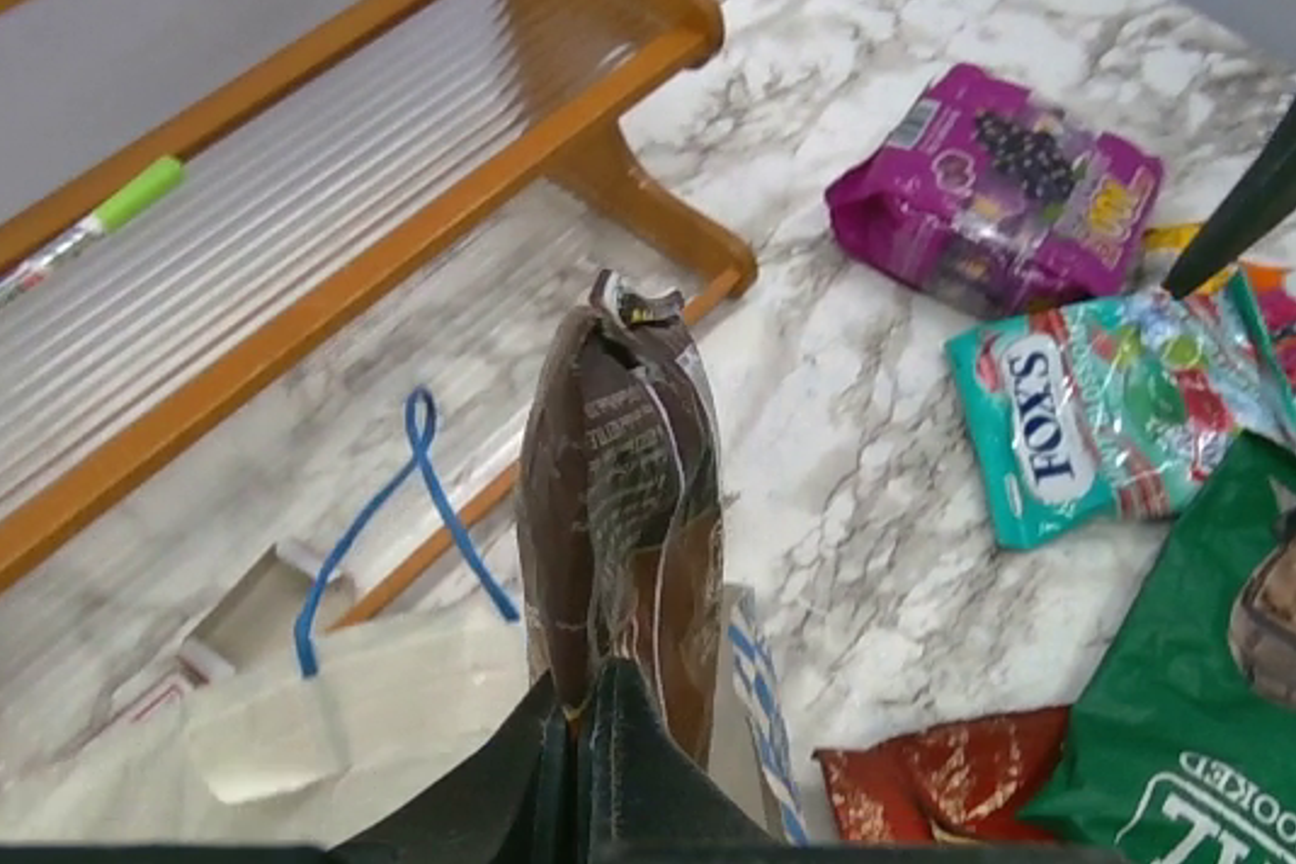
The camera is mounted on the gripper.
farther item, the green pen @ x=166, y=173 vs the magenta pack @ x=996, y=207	the magenta pack
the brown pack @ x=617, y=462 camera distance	0.15 m
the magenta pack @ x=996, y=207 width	0.16 m
